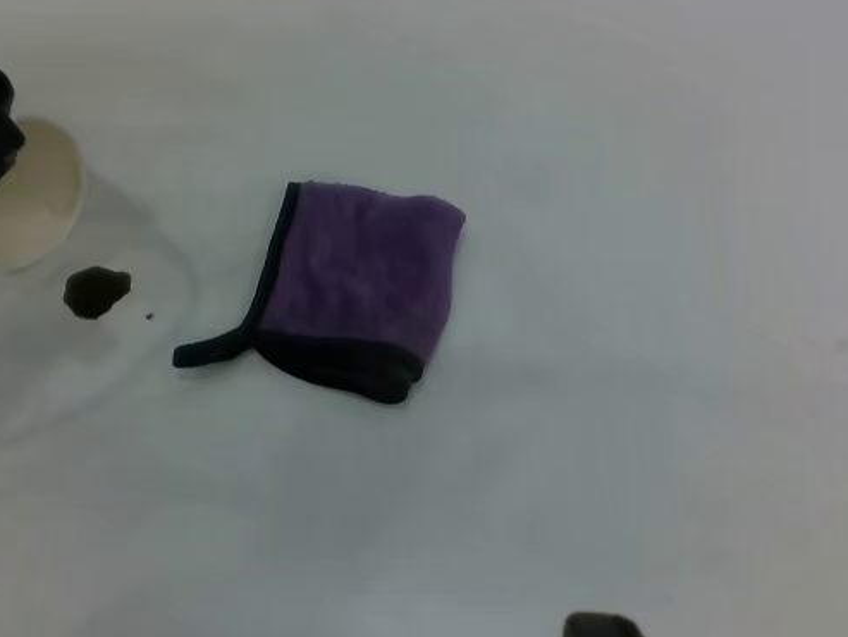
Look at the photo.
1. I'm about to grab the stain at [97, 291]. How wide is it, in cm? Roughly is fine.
I'd put it at 4 centimeters.
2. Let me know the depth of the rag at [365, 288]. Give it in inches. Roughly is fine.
Depth: 23 inches.
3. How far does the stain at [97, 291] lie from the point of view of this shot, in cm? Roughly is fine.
I'd estimate 61 centimeters.
